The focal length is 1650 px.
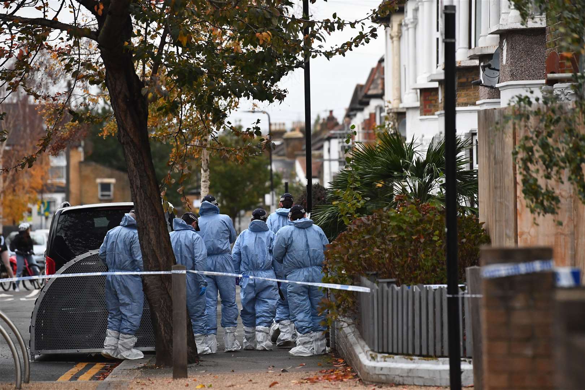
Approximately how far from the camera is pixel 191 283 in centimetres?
2002

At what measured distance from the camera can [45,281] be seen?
1981 centimetres

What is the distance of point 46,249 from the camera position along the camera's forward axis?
859 inches

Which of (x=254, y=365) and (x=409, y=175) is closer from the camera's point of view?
(x=254, y=365)

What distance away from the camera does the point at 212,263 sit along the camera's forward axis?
2137cm

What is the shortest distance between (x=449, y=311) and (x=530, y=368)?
4043 millimetres

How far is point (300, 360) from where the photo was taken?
18.9 metres

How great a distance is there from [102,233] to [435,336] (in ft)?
30.3

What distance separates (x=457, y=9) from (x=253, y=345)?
1231cm

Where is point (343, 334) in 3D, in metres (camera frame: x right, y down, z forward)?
(0.55, 1.50, 17.80)

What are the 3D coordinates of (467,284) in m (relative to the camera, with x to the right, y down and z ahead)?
(1.42, 0.72, 13.41)

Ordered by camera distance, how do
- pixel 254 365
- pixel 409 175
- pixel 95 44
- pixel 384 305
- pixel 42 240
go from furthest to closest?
pixel 42 240 > pixel 95 44 > pixel 409 175 > pixel 254 365 > pixel 384 305

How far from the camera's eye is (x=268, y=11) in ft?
58.3

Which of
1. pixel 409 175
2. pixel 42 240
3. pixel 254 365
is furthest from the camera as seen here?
pixel 42 240

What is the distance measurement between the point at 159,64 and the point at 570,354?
40.6 ft

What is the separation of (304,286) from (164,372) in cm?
336

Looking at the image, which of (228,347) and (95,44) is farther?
(95,44)

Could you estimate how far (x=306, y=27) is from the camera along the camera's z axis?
783 inches

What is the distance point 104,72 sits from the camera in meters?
23.3

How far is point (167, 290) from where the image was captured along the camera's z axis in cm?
1787

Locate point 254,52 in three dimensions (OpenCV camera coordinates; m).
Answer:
(-0.45, -1.68, 19.50)

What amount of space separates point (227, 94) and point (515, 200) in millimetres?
4460
